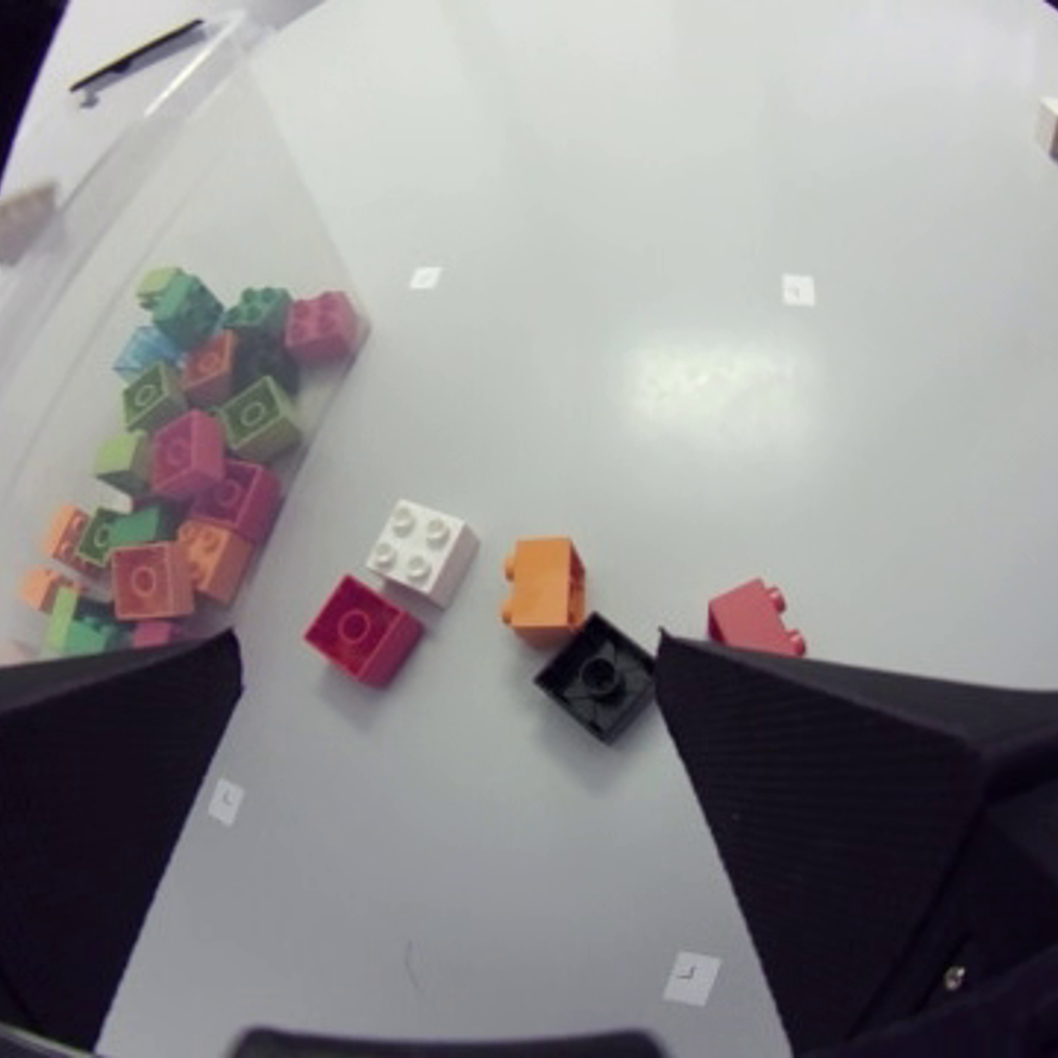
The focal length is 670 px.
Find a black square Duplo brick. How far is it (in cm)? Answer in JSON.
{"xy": [601, 674], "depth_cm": 21.1}
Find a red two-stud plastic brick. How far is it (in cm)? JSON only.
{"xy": [365, 633], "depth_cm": 24.4}
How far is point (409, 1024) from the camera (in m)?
0.184
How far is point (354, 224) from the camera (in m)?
0.405
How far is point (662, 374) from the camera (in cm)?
27.3
